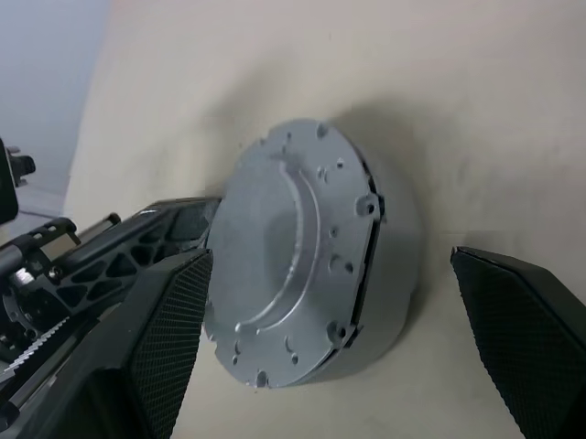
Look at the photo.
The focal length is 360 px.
From the lid seen at (293, 257), how far is pixel (430, 210), in cm?

4.8

I'd like the distance from the camera to the lid seen at (293, 257). I need it in cm.

10.9

Check whether pixel (430, 210) lies at a greater depth than pixel (480, 334). Return a boolean.

true

how far is it pixel (371, 296) to pixel (243, 280)
I need it in cm.

4.9

